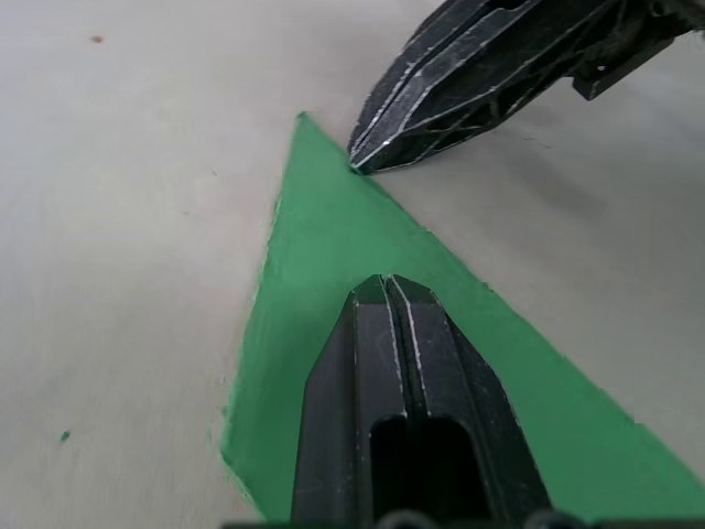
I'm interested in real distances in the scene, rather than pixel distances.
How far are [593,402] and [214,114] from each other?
13.1 centimetres

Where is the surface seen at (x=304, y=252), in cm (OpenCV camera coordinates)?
(-1.2, -0.3, 10.9)

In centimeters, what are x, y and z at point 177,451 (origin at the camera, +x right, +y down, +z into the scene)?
(-3.4, 3.6, 8.3)

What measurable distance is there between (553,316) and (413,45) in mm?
77

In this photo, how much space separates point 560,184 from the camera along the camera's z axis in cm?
13.2

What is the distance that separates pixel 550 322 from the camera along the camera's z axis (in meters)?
0.107

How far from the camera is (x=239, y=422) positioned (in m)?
0.087

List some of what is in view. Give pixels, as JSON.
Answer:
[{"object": "green paper airplane", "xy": [332, 321]}]

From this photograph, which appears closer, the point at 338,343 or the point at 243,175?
the point at 338,343

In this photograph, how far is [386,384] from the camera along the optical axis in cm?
6.1

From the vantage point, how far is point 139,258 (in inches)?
4.14

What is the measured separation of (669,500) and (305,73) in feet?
0.502

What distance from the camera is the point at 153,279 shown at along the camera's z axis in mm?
102

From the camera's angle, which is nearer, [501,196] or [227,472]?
[227,472]

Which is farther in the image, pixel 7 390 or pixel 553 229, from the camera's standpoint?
pixel 553 229

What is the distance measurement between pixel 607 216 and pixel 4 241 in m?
0.162

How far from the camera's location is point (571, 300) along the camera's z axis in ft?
0.365

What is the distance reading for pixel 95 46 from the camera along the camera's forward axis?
0.148m
